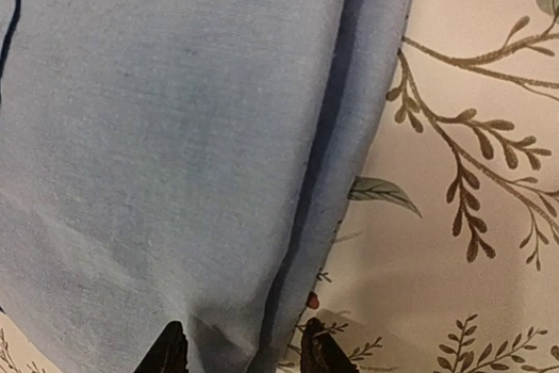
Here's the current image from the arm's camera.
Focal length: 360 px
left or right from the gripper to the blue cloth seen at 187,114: left
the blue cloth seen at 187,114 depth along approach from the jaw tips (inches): 1.6
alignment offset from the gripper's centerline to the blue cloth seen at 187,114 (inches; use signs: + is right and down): -0.7, -2.0
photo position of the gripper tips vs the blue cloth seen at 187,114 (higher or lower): lower
